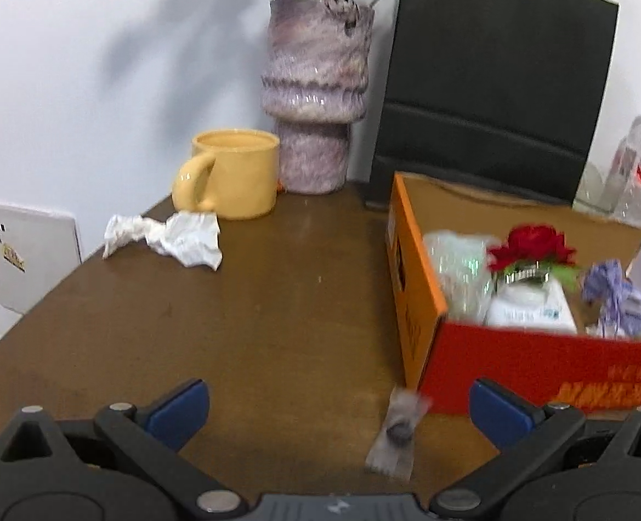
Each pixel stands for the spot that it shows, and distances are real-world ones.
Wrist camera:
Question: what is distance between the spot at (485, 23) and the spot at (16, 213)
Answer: 969 millimeters.

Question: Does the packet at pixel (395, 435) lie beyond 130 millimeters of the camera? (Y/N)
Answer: Y.

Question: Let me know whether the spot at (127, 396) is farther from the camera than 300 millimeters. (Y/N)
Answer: N.

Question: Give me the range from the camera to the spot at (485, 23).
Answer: 374 millimeters.

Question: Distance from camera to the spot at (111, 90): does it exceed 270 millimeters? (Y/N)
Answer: Y.

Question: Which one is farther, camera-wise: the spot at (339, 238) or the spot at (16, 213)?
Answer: The spot at (16, 213).

